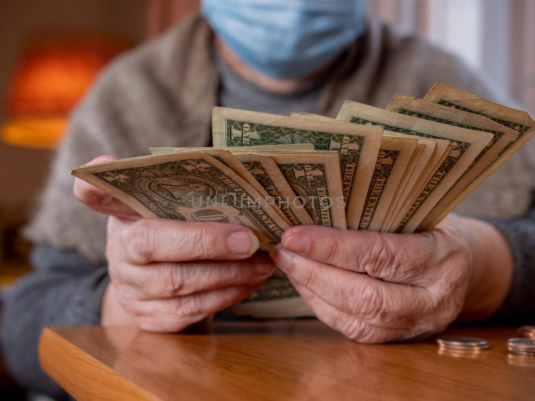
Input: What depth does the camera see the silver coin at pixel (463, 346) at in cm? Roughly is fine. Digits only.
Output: 31
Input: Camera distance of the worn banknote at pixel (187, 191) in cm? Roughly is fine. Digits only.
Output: 31
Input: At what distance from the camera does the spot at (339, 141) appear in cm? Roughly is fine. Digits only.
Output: 29
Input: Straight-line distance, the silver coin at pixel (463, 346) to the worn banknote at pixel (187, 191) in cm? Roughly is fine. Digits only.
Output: 13
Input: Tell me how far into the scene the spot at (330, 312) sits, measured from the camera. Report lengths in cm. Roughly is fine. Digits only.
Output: 32
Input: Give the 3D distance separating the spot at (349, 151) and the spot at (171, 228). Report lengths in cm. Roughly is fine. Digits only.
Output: 8
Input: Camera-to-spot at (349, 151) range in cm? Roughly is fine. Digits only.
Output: 30
